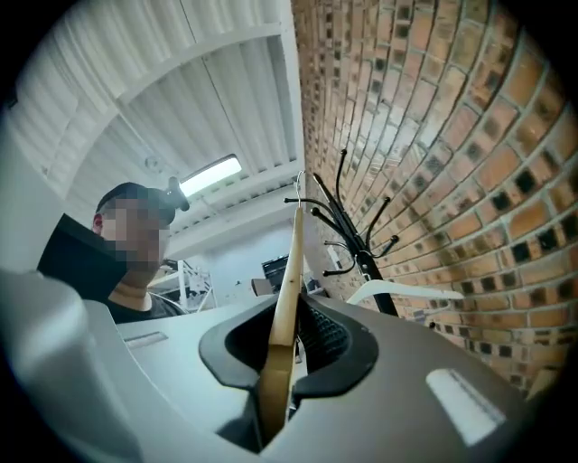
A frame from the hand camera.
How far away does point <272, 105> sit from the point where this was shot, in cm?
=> around 110.3 cm
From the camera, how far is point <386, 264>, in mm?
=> around 655 mm
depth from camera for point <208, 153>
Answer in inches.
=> around 51.1 in
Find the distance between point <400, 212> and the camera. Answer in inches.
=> around 17.9 in
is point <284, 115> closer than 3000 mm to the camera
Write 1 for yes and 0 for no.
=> 1
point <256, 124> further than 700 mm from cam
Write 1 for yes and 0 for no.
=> 1
